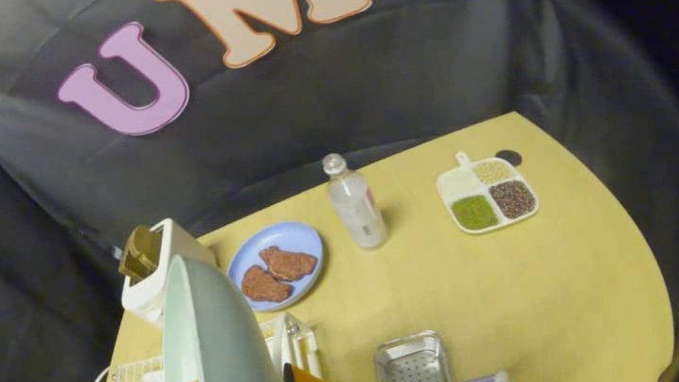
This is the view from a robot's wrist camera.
The direct distance between the bottle located at (x=355, y=205) and pixel (x=72, y=297) works out to 87.9 cm.
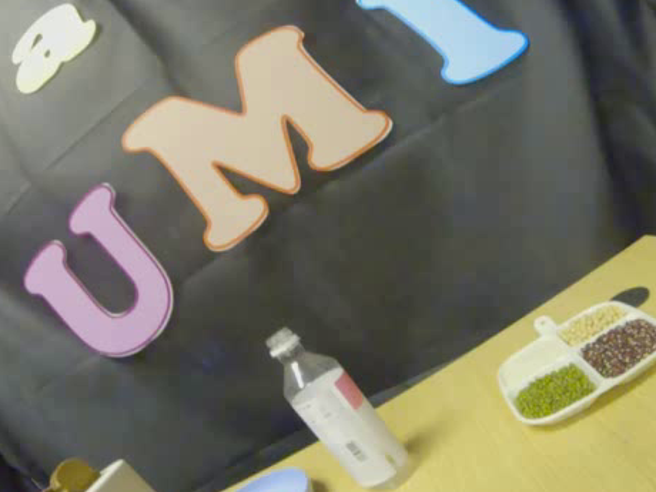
The direct distance between pixel (x=455, y=412) and pixel (x=405, y=257) works out to 32.6 cm.
